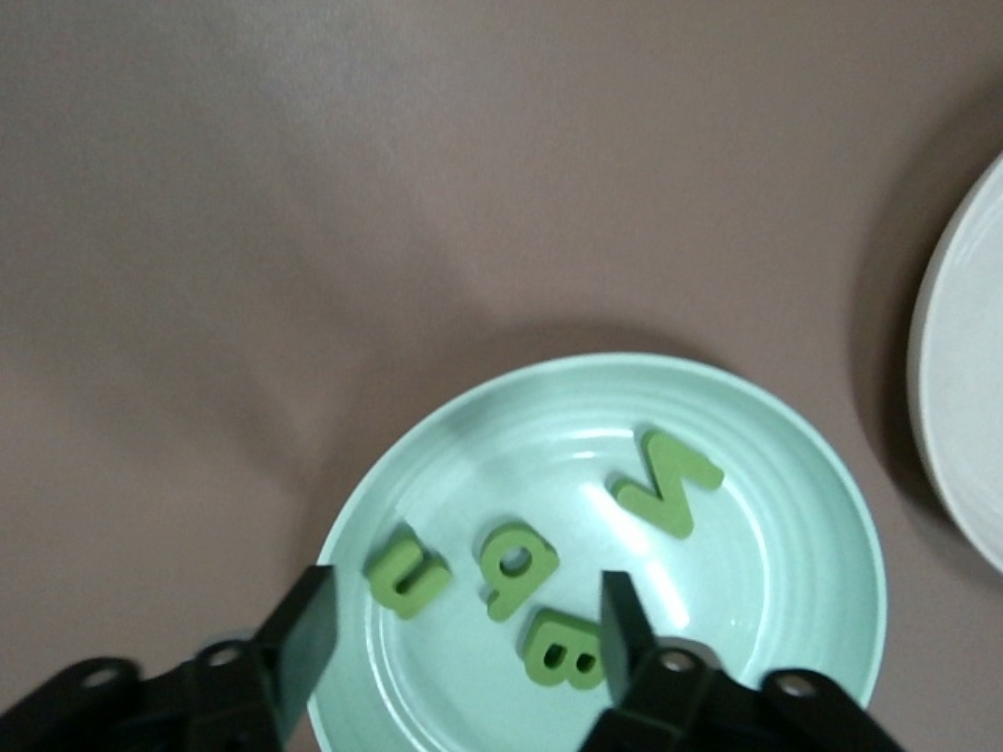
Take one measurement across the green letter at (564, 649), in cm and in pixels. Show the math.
Real size ≈ 2.4 cm
Endpoints: (562, 680), (568, 616)
Size in the image = √((568 - 562)² + (680 - 616)²) = 64 px
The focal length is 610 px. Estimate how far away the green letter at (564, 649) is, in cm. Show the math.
Depth = focal length × real size / size in the image = 610 × 2.4 / 64 = 22.9 cm
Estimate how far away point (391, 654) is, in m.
0.211
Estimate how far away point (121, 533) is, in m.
0.204
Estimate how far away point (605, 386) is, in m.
0.195
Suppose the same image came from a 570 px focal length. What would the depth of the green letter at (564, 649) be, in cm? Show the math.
Depth = focal length × real size / size in the image = 570 × 2.4 / 64 = 21.4 cm
